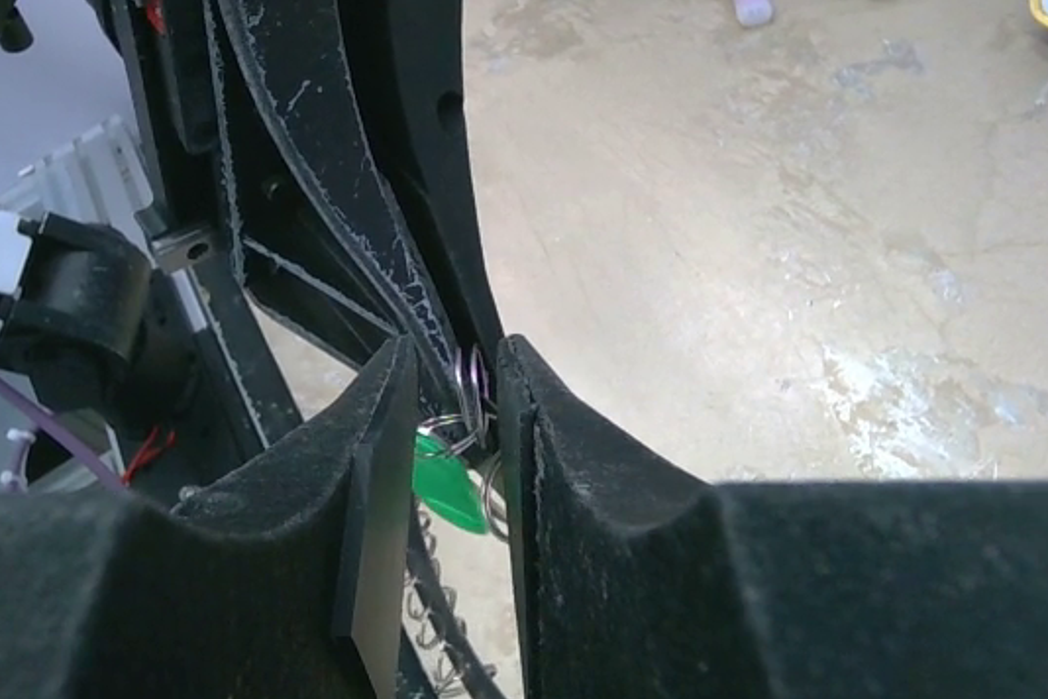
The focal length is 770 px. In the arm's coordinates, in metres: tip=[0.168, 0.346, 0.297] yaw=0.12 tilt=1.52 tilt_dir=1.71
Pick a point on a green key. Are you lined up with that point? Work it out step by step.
Green key: at (452, 483)
Spot straight below the gripper: (479, 413)
Offset right in the picture: about -0.009 m
Offset up in the picture: about -0.011 m
Picture right, in the arm's axes = (cos(yaw), sin(yaw)) = (cos(0.12), sin(0.12)) = (0.993, 0.120)
Picture up, in the arm's axes = (-sin(yaw), cos(yaw)) = (-0.120, 0.993)
Move = offset right * picture right + offset up * picture up = -0.009 * (0.993, 0.120) + (-0.011) * (-0.120, 0.993) = (-0.008, -0.012) m
Goal = tip + move = (0.168, 0.346) + (-0.008, -0.012) = (0.160, 0.334) m
Distance to move = sqrt((-0.008)^2 + (-0.012)^2) = 0.014 m
Lined up (within 0.02 m)? 0.014 < 0.02, so yes
